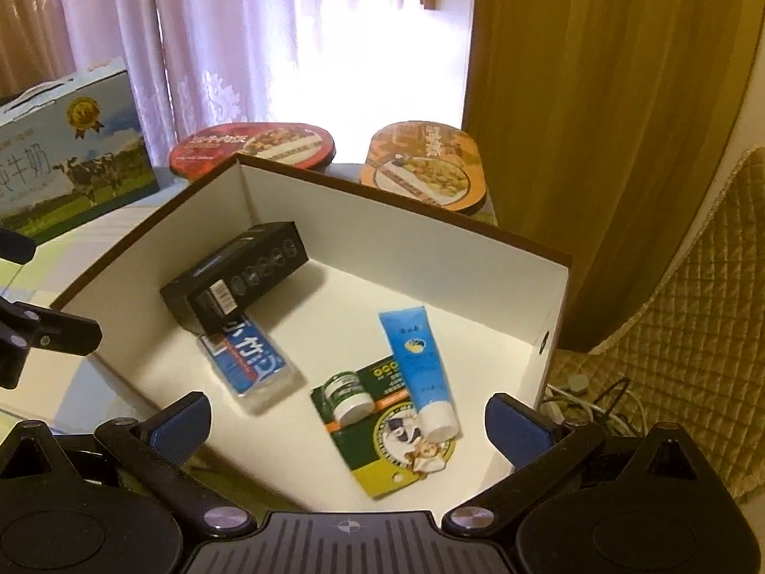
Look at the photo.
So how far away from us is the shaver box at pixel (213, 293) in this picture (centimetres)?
Approximately 34.5 cm.

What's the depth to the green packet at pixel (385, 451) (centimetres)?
Maybe 31.5 cm.

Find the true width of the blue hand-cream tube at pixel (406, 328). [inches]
1.4 in, roughly.

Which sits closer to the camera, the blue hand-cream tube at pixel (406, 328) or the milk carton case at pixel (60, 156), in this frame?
the blue hand-cream tube

